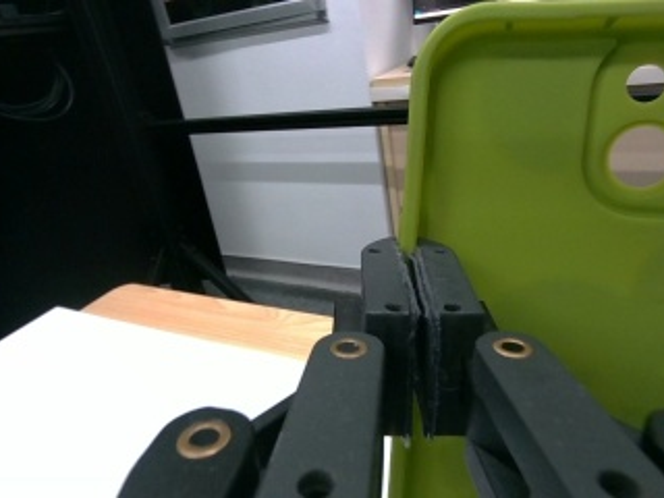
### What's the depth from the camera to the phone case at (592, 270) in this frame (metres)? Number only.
0.12

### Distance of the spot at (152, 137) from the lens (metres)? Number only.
1.47

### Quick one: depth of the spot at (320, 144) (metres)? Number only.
1.50

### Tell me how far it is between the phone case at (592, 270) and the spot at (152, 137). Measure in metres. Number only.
1.53

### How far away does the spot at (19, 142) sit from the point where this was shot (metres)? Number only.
1.28

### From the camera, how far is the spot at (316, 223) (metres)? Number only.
1.66

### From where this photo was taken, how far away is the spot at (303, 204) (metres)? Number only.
1.65

